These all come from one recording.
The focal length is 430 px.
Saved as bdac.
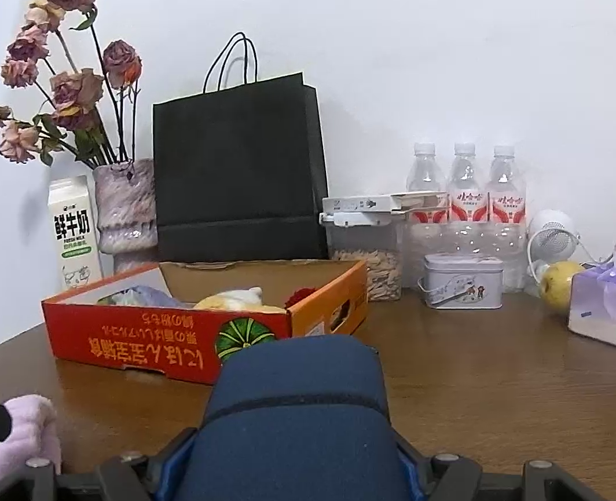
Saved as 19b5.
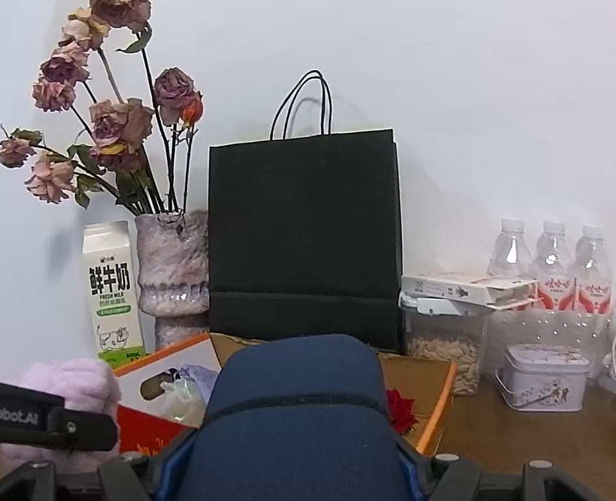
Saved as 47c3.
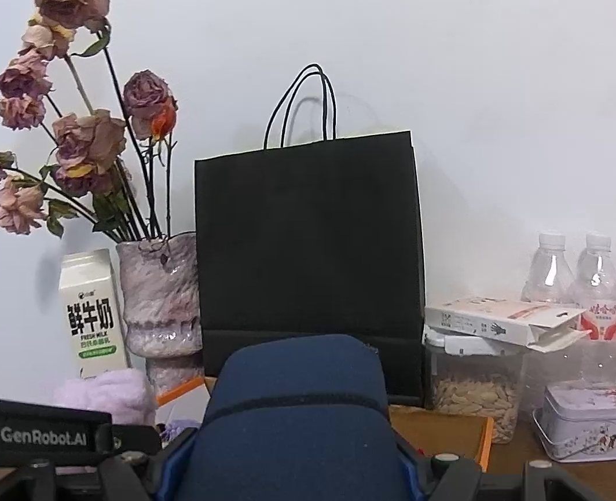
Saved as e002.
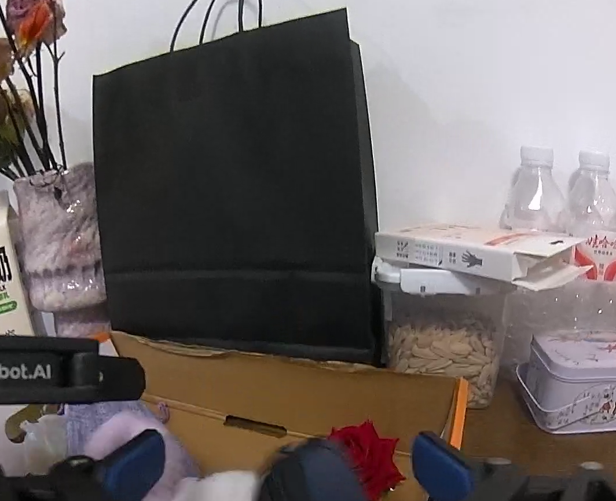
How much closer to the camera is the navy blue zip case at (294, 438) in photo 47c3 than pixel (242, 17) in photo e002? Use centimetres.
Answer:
31.4
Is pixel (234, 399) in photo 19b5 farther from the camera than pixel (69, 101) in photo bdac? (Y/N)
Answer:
N.
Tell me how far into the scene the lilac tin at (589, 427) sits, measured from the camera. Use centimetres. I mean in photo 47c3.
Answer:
33.4
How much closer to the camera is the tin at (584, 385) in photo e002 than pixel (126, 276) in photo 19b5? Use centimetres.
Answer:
30.0
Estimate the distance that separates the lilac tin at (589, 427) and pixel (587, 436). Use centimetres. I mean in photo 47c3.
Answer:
1.0
